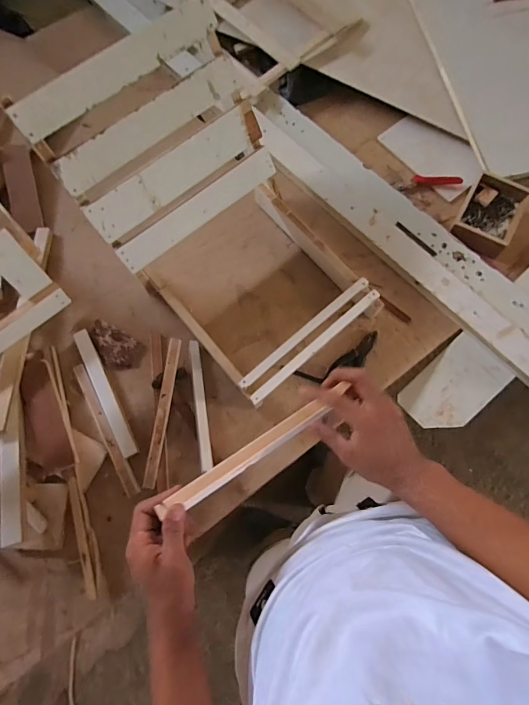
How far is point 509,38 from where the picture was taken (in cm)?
87.0

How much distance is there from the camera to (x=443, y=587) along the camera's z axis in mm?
360

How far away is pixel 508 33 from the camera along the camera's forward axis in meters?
0.871

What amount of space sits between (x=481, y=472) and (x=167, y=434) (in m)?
1.183

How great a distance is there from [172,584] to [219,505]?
0.730ft

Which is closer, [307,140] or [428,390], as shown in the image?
[428,390]

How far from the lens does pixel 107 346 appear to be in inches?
28.27

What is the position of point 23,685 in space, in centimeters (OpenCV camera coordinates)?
(-77.8, 107.6, 127.0)

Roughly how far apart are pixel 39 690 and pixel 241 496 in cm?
123.3

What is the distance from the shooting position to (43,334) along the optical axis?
28.58 inches

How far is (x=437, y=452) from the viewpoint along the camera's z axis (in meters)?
1.392

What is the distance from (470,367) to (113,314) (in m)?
0.678

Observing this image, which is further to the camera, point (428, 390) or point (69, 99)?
point (428, 390)

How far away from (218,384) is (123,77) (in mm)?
487

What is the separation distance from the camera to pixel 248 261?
773mm

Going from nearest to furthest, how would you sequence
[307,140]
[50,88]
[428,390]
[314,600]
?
1. [314,600]
2. [50,88]
3. [428,390]
4. [307,140]

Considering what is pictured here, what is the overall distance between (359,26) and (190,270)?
67.0 cm

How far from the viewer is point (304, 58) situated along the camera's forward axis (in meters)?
0.837

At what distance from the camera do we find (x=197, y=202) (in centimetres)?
68.6

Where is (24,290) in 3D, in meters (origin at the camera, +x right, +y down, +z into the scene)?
(-0.404, -0.105, 0.650)

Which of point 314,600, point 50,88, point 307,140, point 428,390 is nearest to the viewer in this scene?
point 314,600

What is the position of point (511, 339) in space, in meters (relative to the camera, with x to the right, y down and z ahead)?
(0.433, -0.024, 0.683)

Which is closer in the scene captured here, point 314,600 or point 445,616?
point 445,616
